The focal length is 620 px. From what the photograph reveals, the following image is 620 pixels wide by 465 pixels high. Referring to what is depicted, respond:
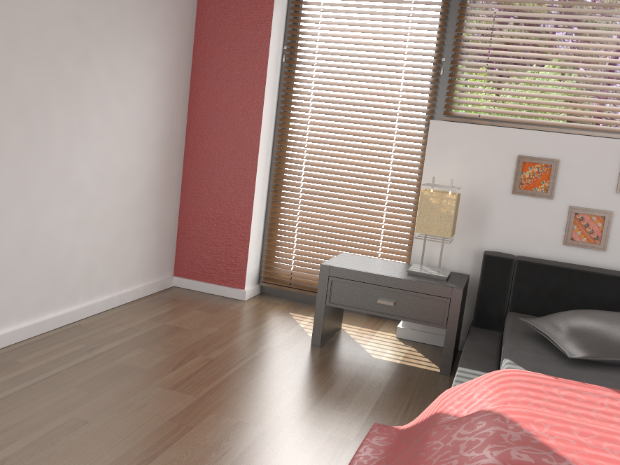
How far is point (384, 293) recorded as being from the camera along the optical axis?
2999mm

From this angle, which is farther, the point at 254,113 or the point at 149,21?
the point at 254,113

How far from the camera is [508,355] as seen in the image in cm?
235

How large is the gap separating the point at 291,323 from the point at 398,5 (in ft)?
6.33

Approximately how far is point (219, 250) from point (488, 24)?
80.4 inches

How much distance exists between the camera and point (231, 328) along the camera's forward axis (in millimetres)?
3278

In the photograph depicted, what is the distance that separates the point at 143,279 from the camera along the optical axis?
12.0 feet

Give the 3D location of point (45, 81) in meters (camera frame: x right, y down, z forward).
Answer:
(-1.14, -0.65, 2.68)

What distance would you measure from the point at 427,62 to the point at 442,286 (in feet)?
4.45

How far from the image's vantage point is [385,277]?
2980 millimetres

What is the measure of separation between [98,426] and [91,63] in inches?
67.0

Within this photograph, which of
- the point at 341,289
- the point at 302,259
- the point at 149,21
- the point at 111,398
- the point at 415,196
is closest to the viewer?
the point at 111,398

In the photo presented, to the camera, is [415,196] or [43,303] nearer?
[43,303]

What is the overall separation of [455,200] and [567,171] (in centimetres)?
61

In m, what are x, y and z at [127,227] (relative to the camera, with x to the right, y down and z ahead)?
(-1.00, -0.03, 3.43)

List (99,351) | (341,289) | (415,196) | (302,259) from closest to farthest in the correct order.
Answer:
(99,351), (341,289), (415,196), (302,259)

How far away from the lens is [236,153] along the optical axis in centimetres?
375

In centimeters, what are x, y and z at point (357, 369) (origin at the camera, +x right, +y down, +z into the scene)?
(22, 64, 289)

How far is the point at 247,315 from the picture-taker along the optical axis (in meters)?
3.53

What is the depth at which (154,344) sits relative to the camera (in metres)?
2.92

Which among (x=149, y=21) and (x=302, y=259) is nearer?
(x=149, y=21)

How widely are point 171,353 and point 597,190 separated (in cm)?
219

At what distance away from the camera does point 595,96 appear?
330 cm
